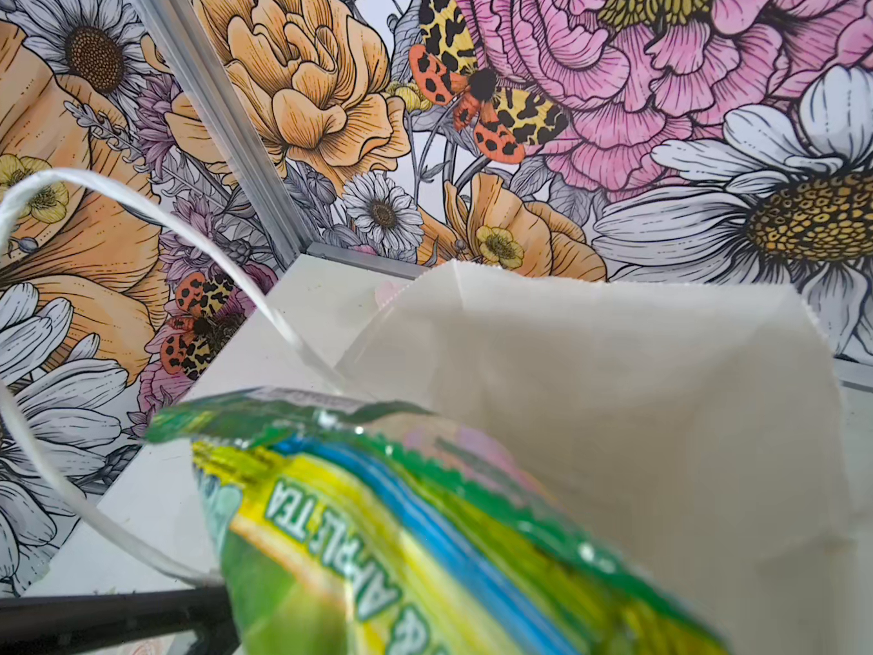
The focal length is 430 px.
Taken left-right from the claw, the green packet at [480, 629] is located 1 centimeter right.
